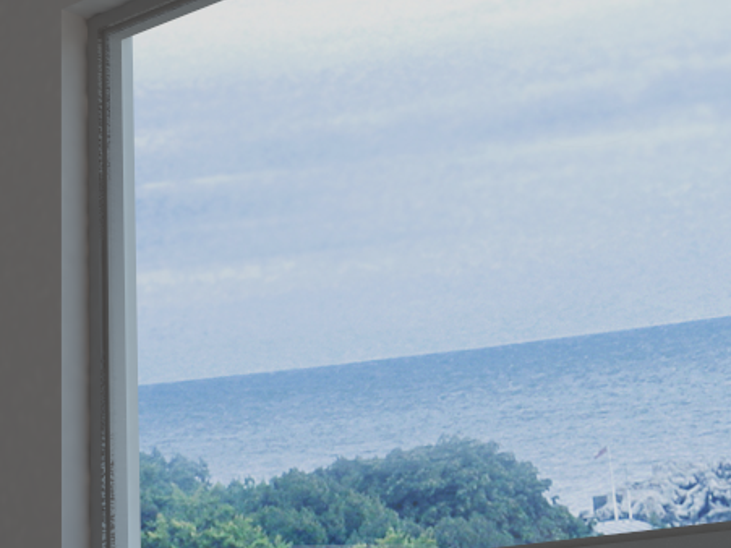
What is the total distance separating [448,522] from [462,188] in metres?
0.81

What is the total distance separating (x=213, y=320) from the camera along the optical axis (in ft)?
13.2

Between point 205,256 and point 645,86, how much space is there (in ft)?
4.63

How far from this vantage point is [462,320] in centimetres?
352

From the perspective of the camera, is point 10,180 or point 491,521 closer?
point 491,521

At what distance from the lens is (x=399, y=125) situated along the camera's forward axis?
12.2 ft

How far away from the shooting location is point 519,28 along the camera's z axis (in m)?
3.53

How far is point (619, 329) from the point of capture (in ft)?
10.6

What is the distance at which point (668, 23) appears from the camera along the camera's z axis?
328cm

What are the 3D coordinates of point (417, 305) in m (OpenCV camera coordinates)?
(0.13, 0.08, 3.61)

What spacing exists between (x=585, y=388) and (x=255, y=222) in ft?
3.76

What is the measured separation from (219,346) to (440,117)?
906 mm

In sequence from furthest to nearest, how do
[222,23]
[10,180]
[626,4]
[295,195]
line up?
[10,180], [222,23], [295,195], [626,4]

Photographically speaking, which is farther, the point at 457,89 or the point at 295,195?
the point at 295,195

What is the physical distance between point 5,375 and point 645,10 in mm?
2185

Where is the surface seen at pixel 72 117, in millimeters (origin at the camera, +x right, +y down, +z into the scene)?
(-882, -475, 4395)

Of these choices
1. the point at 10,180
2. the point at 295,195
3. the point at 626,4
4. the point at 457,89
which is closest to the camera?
the point at 626,4

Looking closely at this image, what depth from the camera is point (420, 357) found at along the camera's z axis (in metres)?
3.58

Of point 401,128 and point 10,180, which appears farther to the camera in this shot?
point 10,180

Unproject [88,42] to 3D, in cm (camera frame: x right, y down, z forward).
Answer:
(-86, -72, 450)

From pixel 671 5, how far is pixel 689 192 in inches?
17.8

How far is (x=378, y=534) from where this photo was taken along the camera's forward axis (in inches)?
141

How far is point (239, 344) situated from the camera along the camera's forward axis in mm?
3958
